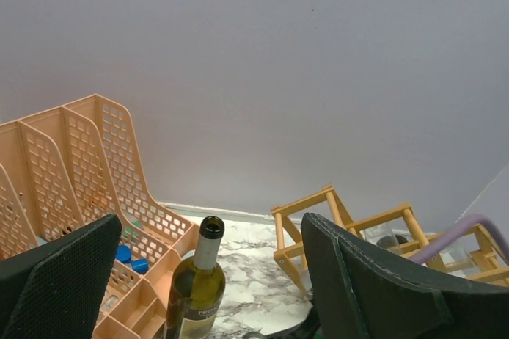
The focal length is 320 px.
how far is the bottle @ 198,282 in front of gripper along the direction its pointing
I need it in mm.
78 mm

Which way is the bottle @ 198,282 from the fingertips, left or right, and how far (mm)?
left by 27 mm

